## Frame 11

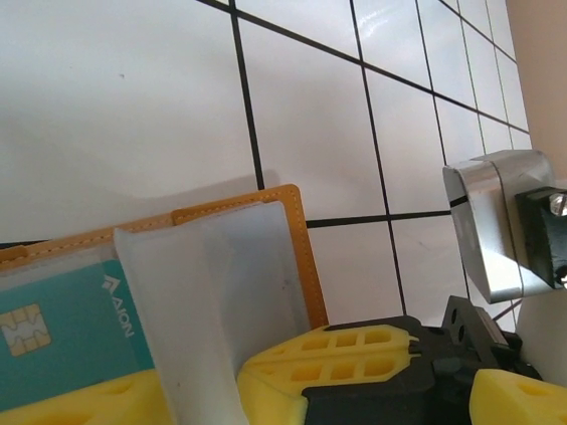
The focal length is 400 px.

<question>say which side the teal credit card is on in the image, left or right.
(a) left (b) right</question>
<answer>(a) left</answer>
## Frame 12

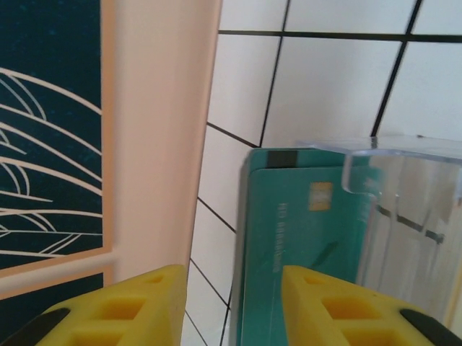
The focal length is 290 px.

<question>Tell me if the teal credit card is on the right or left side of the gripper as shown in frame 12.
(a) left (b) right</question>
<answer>(b) right</answer>
